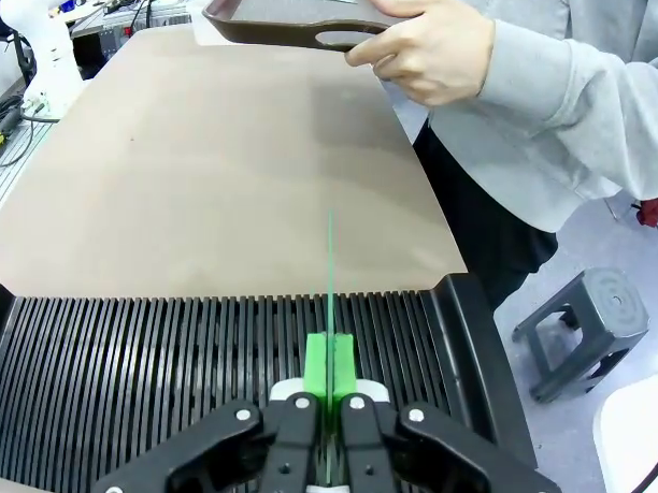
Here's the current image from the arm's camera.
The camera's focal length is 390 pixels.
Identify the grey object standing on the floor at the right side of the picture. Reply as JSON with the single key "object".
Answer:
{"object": "stool"}
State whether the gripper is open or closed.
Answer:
The gripper is closed.
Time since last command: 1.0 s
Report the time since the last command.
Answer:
1.0 s
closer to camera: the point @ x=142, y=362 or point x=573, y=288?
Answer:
point @ x=142, y=362
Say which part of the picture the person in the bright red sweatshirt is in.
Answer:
Upper right, but the sweatshirt is light grey.
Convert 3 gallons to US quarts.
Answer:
Three gallons is equal to 12 US quarts.
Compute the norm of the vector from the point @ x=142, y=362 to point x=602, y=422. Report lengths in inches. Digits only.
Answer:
16.5
